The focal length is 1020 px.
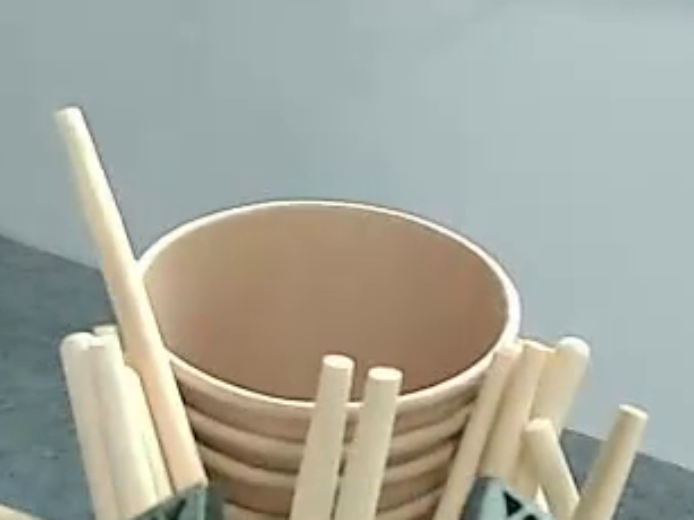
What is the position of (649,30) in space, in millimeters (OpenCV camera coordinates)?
(145, -110, 504)

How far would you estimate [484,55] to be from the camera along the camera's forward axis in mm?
551

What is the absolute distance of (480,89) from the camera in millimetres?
558

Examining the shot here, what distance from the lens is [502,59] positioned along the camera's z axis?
21.51 inches

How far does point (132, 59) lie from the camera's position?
2.216ft

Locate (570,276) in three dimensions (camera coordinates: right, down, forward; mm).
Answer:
(123, 10, 567)

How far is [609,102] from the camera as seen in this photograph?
0.525 meters

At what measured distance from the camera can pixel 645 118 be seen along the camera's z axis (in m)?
0.519

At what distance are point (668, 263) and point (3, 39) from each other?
48.1cm

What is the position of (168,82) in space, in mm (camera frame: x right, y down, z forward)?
(-116, -115, 665)

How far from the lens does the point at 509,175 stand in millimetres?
565

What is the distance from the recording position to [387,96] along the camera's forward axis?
58.7cm

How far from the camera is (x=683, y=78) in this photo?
50.3cm
